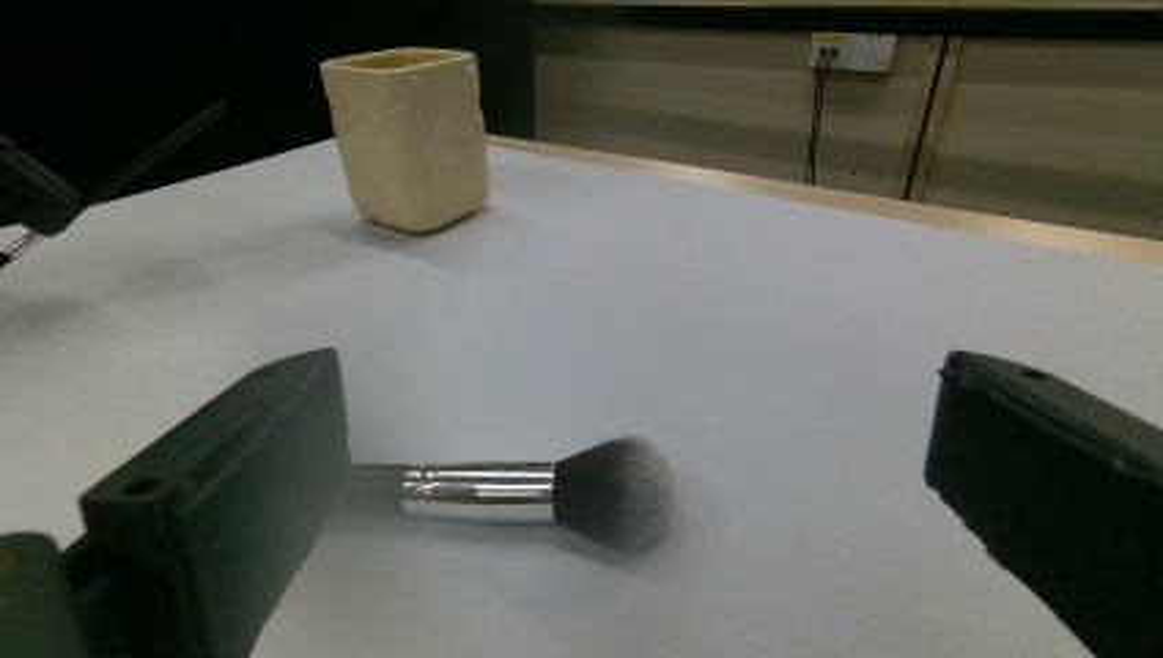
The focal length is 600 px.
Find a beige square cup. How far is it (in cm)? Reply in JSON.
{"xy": [401, 89], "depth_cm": 35.8}
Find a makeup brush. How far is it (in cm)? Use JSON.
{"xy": [599, 492], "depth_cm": 18.4}
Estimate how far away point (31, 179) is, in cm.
29.4
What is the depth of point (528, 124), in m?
1.456
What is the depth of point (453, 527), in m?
0.202
